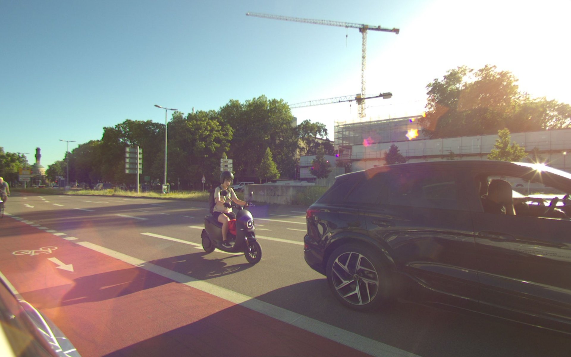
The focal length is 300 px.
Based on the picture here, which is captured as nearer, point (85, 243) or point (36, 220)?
point (85, 243)

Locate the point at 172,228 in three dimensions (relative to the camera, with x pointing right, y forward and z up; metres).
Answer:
(-3.51, 9.58, -1.60)

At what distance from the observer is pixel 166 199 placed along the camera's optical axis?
24568 mm

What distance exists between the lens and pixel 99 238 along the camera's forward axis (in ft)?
26.5

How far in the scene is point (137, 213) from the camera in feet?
48.3

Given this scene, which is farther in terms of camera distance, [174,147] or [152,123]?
[152,123]

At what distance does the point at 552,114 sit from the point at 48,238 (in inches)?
2838

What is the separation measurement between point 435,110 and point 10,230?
66032 millimetres

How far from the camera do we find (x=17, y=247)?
7.08 m

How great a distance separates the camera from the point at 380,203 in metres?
3.33

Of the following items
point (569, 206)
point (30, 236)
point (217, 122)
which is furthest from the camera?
point (217, 122)

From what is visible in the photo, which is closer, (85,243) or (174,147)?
(85,243)

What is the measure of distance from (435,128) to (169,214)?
5822 centimetres

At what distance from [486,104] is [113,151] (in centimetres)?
8363

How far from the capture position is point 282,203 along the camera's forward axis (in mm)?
16841

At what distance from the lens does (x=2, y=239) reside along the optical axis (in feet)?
26.8

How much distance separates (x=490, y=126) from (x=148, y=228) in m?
57.9

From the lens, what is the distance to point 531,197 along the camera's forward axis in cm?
372

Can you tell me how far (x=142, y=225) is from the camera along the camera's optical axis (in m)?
10.6

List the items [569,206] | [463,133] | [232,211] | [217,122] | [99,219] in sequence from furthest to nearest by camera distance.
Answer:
[217,122] > [463,133] > [99,219] > [232,211] > [569,206]

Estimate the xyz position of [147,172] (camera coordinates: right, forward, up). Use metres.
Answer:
(-29.36, 65.39, 0.94)

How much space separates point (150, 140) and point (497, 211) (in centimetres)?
8095

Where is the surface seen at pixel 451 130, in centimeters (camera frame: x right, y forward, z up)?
(2929, 5094, 778)
